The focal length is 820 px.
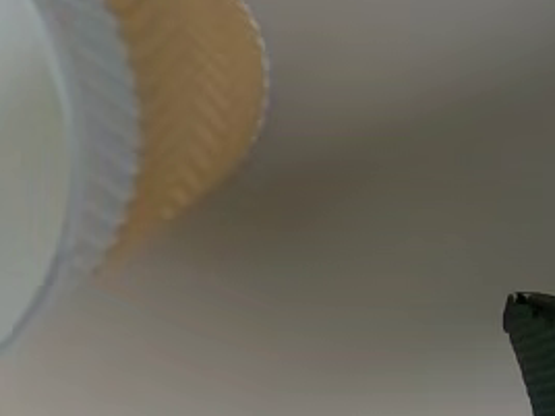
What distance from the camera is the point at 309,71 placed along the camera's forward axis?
7.03 inches

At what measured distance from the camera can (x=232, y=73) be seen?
6.32 inches

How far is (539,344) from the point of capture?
10.4cm

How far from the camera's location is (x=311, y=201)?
0.18 metres

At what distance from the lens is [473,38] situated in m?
0.17

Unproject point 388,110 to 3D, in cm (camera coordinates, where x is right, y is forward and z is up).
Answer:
(2.2, 17.5, 2.0)

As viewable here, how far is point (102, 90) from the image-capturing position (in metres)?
0.11

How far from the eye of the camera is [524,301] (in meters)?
0.11

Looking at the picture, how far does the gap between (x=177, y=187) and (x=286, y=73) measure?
0.04 m

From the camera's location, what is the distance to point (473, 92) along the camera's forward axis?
0.552ft

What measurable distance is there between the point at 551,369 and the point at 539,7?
0.08m

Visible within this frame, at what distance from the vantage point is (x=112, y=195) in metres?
0.12

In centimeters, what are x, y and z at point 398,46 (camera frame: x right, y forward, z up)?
(2.3, 17.1, 3.2)

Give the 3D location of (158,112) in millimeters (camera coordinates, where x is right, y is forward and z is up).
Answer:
(-19, 132, 15)
